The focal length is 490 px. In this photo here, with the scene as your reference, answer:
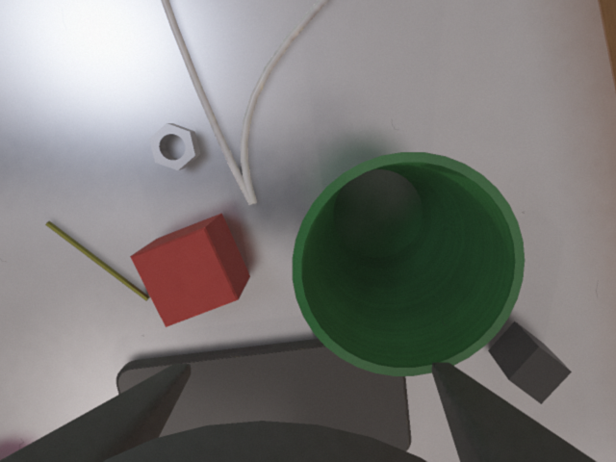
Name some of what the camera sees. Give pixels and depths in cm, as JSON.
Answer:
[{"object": "block", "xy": [192, 269], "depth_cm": 21.8}, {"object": "nut", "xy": [162, 150], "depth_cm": 23.6}, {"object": "phone", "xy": [282, 390], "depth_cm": 26.0}, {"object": "cup", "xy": [408, 263], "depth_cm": 22.9}]

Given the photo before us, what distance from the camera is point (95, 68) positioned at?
0.775 feet

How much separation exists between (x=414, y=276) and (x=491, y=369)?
0.091 metres

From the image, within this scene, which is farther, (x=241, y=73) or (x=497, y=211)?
(x=241, y=73)

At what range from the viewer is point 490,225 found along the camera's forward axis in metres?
0.160

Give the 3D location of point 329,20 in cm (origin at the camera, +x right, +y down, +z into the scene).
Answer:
(1.0, -9.8, 22.7)

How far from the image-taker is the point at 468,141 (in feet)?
0.774

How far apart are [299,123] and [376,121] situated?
0.123ft

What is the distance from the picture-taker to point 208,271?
218 millimetres

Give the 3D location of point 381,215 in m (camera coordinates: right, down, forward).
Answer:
(0.037, -0.008, 0.242)

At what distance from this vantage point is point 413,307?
19.2 centimetres

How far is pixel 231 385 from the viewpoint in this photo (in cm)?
26.0

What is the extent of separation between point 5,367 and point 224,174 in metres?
0.159

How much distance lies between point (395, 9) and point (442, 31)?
25 mm

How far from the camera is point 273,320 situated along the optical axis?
26.0 cm

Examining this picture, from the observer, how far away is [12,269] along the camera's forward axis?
10.22 inches
